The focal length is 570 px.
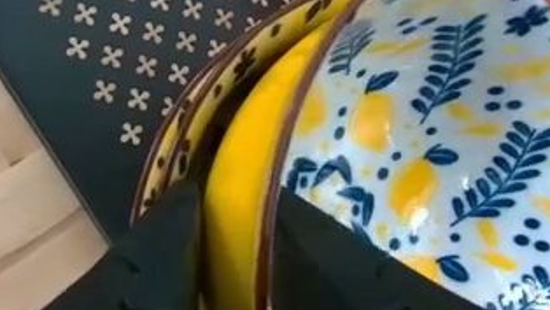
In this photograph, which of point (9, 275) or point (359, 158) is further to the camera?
point (9, 275)

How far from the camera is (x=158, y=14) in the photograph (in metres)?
0.18

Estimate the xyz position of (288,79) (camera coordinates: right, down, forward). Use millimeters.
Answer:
(2, -13, 97)

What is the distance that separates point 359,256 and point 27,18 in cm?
13.3

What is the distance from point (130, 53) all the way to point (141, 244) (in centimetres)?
11.3

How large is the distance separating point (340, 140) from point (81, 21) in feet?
0.29

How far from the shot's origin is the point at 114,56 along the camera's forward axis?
17.4 centimetres

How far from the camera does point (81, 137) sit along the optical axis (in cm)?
17.0

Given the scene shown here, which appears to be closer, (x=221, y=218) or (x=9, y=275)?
(x=221, y=218)

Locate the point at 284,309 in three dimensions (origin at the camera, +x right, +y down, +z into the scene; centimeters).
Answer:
(0.1, 2.3, 9.0)

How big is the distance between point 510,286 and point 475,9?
7.1 centimetres

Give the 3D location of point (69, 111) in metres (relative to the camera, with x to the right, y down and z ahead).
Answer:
(-0.064, -0.013, 0.168)

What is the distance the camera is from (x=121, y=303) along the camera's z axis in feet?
0.20

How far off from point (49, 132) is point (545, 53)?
13.5 cm

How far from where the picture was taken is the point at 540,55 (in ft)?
0.47

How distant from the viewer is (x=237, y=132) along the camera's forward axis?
0.10 metres

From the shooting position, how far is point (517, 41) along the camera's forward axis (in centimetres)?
14.1

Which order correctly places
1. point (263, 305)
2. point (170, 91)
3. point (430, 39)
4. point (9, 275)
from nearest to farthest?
1. point (263, 305)
2. point (430, 39)
3. point (170, 91)
4. point (9, 275)

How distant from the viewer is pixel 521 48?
0.14 metres

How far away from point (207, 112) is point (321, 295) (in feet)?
0.14

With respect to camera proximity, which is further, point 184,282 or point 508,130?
point 508,130

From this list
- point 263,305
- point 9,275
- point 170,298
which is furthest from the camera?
point 9,275

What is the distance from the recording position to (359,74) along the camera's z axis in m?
0.15
